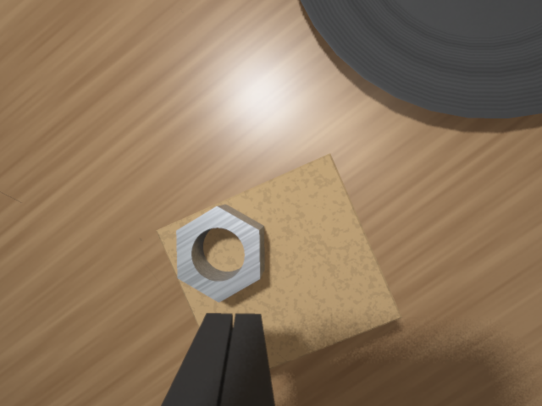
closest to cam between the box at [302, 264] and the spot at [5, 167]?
the box at [302, 264]
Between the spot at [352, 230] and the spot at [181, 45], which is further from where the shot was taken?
the spot at [181, 45]
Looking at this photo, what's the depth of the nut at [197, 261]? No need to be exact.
approximately 15cm
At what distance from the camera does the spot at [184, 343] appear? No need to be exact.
approximately 23cm
